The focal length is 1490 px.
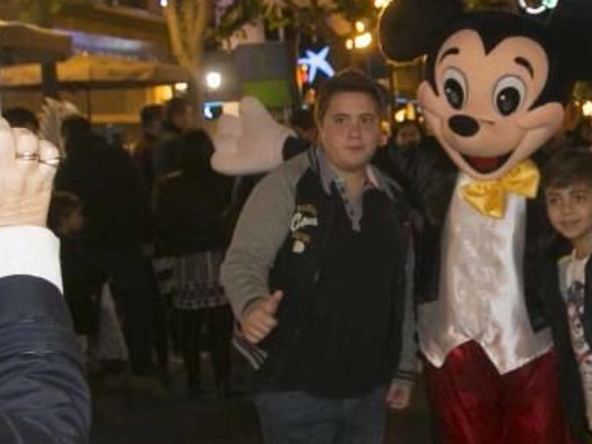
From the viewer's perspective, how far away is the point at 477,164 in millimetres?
5312

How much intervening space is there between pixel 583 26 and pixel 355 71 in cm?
92

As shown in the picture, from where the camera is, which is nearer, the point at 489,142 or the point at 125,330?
the point at 489,142

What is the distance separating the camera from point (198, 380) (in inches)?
424

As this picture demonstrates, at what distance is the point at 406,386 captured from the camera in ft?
16.6

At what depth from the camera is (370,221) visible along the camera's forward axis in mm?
4917

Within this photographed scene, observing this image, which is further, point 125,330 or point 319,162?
point 125,330

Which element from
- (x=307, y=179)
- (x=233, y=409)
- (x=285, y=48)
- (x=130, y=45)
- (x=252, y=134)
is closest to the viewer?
(x=307, y=179)

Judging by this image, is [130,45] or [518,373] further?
[130,45]

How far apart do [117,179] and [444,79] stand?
5.23m

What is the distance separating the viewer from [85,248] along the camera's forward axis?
10.1 meters

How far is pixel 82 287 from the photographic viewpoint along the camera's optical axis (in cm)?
1000

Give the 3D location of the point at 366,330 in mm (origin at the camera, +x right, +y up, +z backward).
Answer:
(223, -350, -4836)

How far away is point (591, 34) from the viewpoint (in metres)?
5.49

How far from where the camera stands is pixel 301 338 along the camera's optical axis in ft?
15.7

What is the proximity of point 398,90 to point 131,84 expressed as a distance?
16181 millimetres

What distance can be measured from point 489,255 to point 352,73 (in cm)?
77

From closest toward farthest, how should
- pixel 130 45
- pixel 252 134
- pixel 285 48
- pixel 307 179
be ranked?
pixel 307 179, pixel 252 134, pixel 130 45, pixel 285 48

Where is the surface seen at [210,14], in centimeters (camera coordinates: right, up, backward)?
(-121, 293, -2117)

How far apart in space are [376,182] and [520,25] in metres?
0.88

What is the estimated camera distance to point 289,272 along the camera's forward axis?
15.8ft

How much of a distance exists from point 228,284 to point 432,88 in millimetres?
1196

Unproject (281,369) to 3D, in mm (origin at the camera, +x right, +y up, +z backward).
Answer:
(-47, -470, -4768)
